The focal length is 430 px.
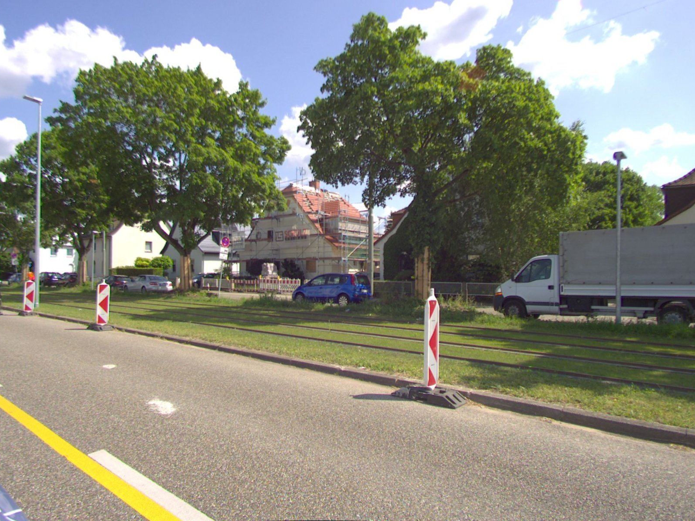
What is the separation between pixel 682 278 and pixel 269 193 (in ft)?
76.0

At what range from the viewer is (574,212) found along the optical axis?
21332 millimetres

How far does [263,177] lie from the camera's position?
2909cm

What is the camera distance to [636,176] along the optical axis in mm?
41160

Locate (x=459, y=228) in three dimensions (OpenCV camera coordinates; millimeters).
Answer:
(5982, -1675, 23809)

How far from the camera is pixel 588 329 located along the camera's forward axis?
1152cm

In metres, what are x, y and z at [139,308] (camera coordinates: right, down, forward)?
(-9.41, 2.11, 19.05)

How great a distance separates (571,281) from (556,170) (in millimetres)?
3363

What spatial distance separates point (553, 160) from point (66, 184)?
121 feet

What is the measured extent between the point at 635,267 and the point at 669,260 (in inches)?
29.8

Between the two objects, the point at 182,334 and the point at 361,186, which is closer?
the point at 182,334

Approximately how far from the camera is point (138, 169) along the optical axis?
2339cm

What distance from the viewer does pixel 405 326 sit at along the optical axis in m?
12.8

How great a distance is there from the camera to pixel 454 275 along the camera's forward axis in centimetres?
2497

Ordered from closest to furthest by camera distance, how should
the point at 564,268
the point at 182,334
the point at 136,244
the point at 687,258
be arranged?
1. the point at 182,334
2. the point at 687,258
3. the point at 564,268
4. the point at 136,244

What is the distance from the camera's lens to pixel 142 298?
25909mm

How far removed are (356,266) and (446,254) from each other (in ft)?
48.1

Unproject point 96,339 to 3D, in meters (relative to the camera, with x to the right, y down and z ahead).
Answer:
(-5.59, 1.71, 9.30)

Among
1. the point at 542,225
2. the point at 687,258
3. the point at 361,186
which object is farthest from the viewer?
the point at 542,225

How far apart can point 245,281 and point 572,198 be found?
31.6 metres

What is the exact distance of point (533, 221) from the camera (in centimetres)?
2270

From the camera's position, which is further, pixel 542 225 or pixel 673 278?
pixel 542 225

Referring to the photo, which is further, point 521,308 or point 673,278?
point 521,308
